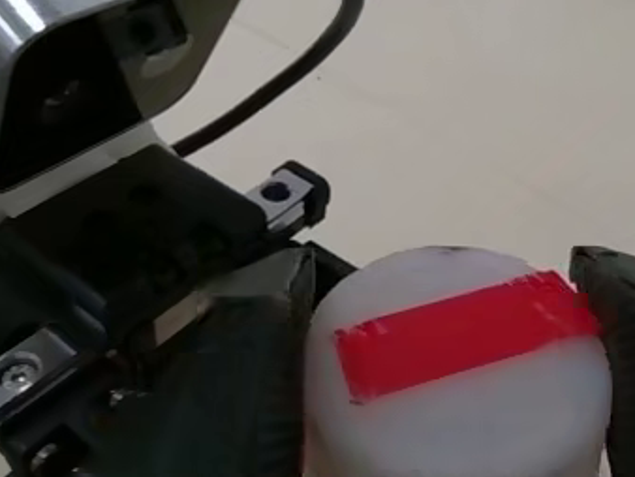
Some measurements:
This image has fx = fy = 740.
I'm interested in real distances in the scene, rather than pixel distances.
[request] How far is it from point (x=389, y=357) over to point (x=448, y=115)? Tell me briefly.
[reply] Just about 0.369 m.
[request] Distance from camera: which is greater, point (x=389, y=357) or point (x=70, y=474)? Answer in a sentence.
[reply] It would be point (x=70, y=474).
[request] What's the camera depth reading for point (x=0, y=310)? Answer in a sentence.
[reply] That's 0.136 m.
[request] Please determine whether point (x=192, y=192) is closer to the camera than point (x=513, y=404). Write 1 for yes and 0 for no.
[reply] 0
